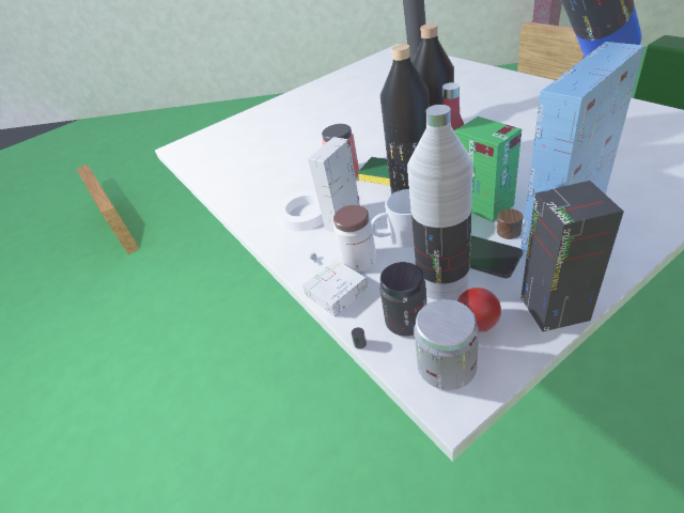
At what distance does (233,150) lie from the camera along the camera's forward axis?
128.3 centimetres

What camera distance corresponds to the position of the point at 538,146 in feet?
2.173

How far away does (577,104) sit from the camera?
0.586 meters

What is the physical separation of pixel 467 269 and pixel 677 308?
4.797 ft

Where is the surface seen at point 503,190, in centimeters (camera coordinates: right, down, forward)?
(30.1, -12.2, 84.0)

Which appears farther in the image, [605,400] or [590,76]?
[605,400]

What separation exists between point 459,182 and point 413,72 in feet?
0.937

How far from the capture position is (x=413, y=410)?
24.12 inches

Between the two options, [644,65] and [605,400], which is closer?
[605,400]

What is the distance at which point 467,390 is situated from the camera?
2.035 ft

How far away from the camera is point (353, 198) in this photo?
3.036ft

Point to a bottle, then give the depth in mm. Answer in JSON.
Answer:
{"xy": [441, 206], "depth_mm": 619}

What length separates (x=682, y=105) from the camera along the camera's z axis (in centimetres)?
225.8

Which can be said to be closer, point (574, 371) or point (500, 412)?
point (500, 412)

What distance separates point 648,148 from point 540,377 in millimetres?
636

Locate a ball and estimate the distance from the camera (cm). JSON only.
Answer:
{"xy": [482, 307], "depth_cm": 64.5}

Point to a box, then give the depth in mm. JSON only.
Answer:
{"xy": [492, 165], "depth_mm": 792}

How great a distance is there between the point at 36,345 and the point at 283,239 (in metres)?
1.849

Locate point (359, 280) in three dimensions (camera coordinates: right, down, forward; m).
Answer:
(0.030, 0.041, 0.772)

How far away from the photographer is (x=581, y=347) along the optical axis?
1654 millimetres
